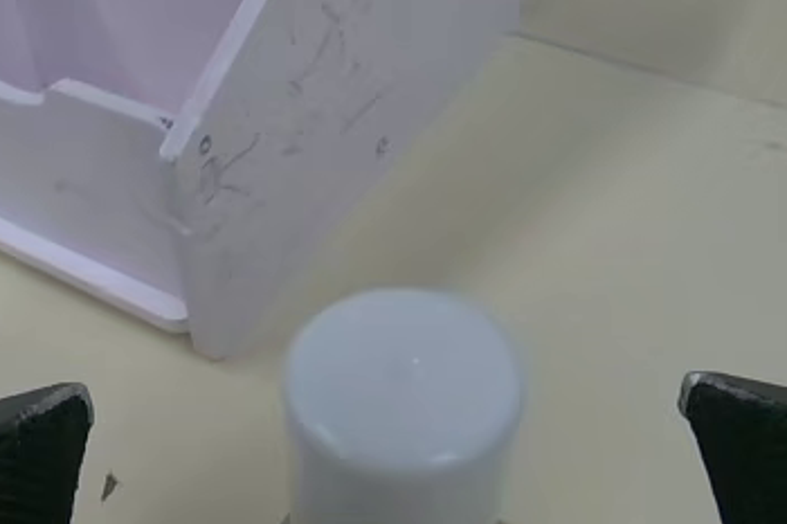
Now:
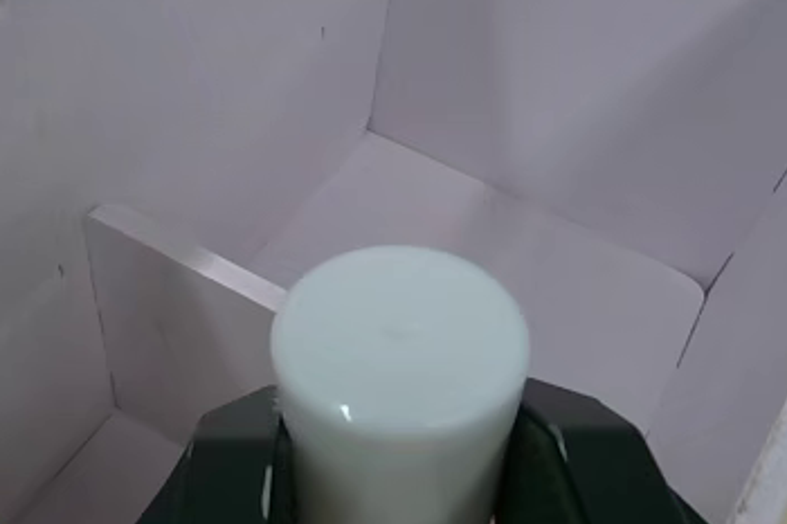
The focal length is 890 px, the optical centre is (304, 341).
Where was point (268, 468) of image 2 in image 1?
on the gripper
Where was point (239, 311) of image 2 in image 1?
out of view
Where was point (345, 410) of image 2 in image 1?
moved
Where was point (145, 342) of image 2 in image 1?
out of view
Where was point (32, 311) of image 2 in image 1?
out of view
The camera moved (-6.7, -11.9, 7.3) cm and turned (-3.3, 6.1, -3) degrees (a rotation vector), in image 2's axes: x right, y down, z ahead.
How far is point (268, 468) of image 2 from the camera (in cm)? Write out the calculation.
Same point in image 1: it moves with the camera, so can't triangulate
Depth by eye ~ 7.6 cm
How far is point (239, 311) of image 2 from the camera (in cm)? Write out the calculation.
Same point in image 1: out of view, so can't triangulate
Depth by eye ~ 14.4 cm
